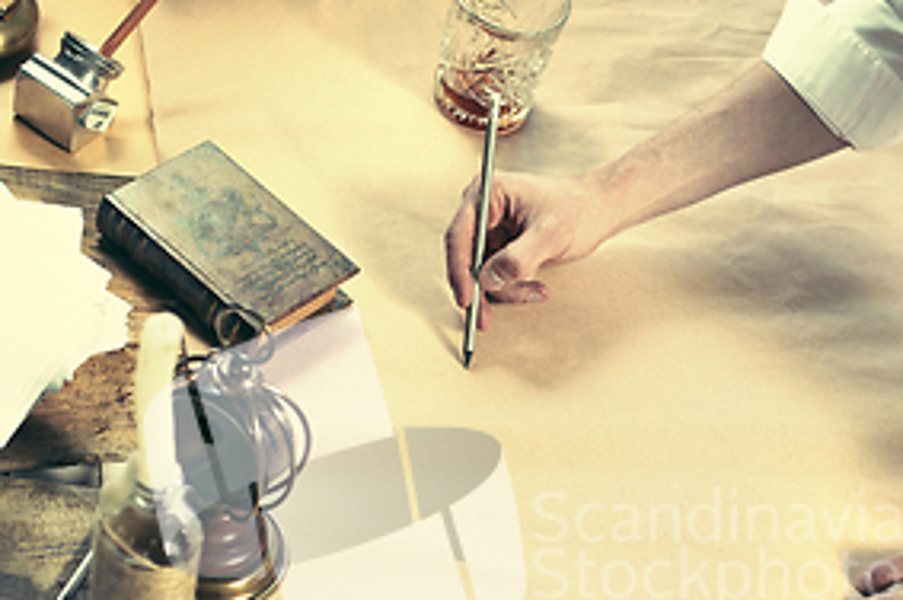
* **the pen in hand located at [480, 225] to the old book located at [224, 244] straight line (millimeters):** 155
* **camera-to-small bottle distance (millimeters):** 788
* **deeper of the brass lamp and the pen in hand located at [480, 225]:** pen in hand
